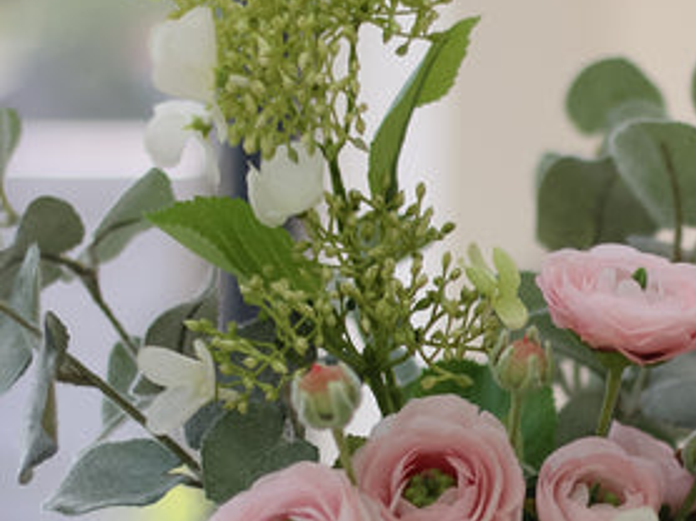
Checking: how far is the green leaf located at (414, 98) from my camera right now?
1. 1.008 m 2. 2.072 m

1.

